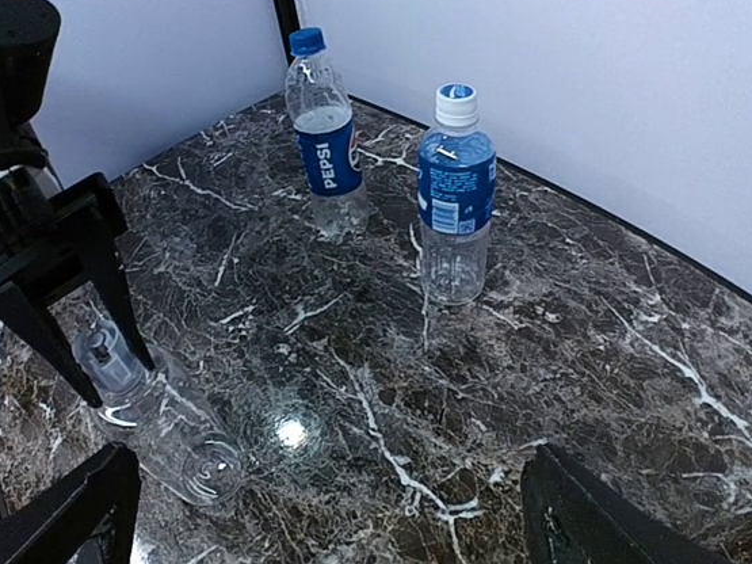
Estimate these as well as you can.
[request] Turning the picture a quarter turn counterclockwise, is the blue cap at column 306, row 42 then above or below the blue-labelled bottle at column 457, row 152?
[reply] below
[request] A tool is carried from the blue cap at column 306, row 42 straight over to the blue-labelled bottle at column 457, row 152. Does it head right or left in the picture?
[reply] right
